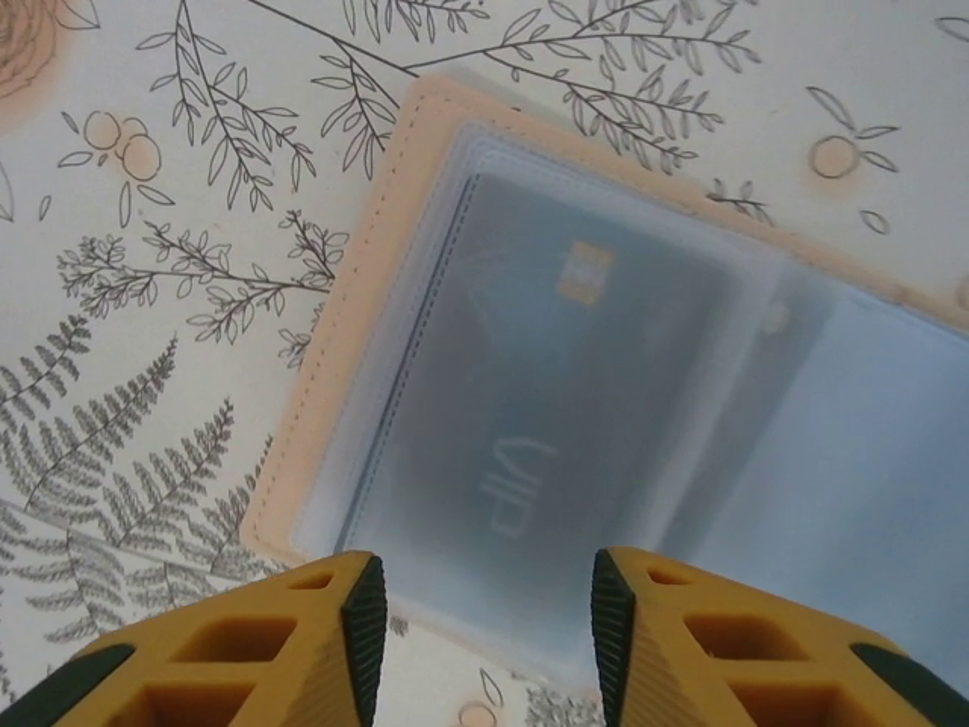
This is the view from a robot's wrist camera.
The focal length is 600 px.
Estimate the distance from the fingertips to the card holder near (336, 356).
roughly 0.059 m
